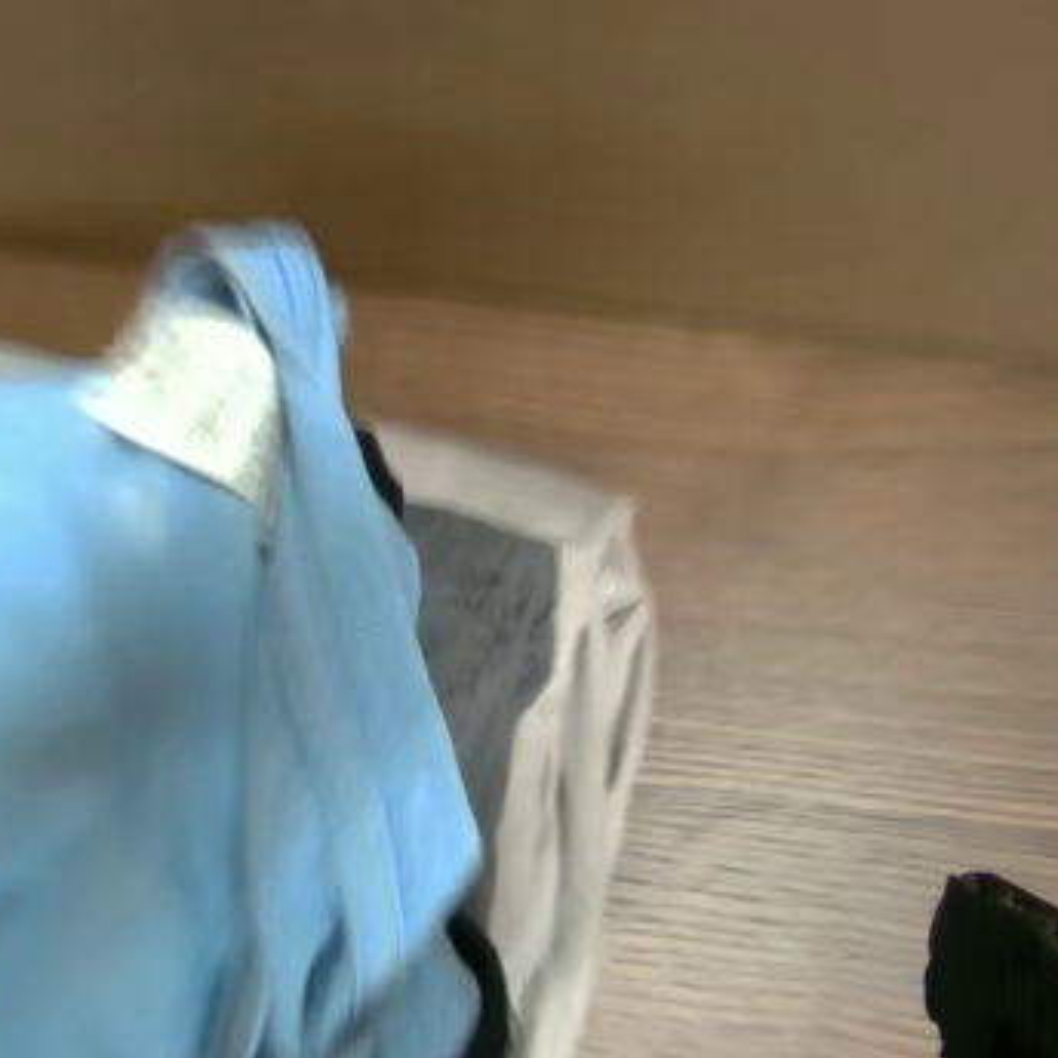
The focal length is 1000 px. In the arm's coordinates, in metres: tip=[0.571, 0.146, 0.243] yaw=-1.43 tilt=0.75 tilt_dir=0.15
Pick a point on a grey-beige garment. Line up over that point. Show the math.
Grey-beige garment: pixel (533, 628)
Spot straight below the gripper: (453, 890)
Error right in the image ~ 0.020 m
Error up in the image ~ 0.063 m
Image right, in the arm's axes = (cos(yaw), sin(yaw)) = (cos(-1.43), sin(-1.43)) = (0.140, -0.990)
Image up, in the arm's axes = (-sin(yaw), cos(yaw)) = (0.990, 0.140)
Move = error right * image right + error up * image up = 0.020 * (0.140, -0.990) + 0.063 * (0.990, 0.140) = (0.065, -0.011) m
Goal = tip + move = (0.571, 0.146) + (0.065, -0.011) = (0.636, 0.135) m
Length of the move = sqrt(0.065**2 + (-0.011)**2) = 0.066 m
Lined up before moving (within 0.02 m)? 0.066 >= 0.02, so no
